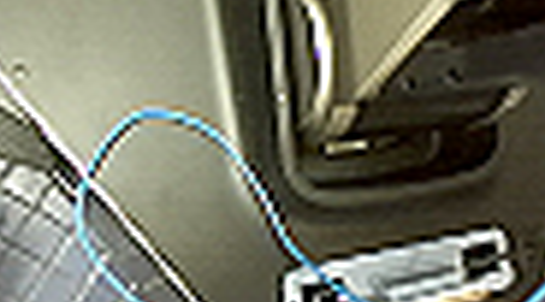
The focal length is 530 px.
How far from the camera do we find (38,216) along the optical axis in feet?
2.082

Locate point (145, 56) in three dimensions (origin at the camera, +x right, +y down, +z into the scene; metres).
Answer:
(-0.095, -0.070, 0.399)

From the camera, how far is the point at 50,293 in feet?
2.088

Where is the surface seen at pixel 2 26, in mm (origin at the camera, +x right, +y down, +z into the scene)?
(-187, -86, 367)

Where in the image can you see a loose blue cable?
(186, 227)

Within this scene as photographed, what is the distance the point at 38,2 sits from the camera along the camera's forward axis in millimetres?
377

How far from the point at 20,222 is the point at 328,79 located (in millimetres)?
445

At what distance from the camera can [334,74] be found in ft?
1.218

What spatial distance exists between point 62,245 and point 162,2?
373 millimetres

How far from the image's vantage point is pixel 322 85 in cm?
37.6

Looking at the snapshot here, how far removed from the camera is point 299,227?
418 mm

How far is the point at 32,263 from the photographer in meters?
0.630

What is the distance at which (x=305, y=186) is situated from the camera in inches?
16.33

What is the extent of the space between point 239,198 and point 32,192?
1.134ft

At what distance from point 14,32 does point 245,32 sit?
0.169m
